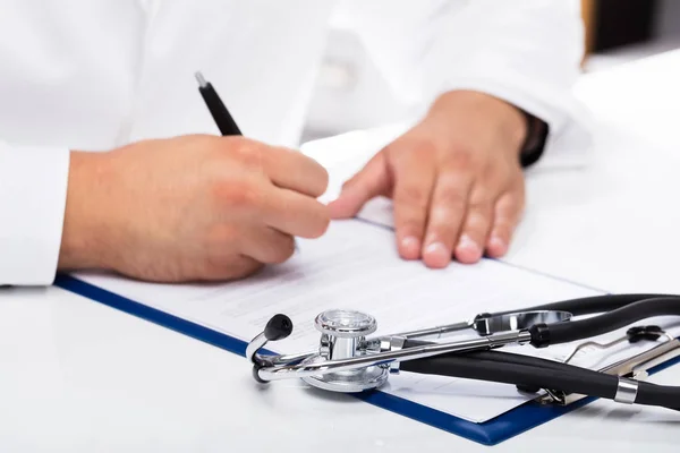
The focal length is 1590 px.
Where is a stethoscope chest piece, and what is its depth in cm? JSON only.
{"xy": [345, 347], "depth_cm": 66.9}
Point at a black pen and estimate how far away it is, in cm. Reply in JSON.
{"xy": [219, 111], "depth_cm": 84.9}
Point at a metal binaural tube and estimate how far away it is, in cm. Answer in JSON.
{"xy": [389, 356], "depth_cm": 66.1}
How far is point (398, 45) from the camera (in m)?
1.216
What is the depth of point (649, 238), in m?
0.895
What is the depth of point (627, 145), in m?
1.102
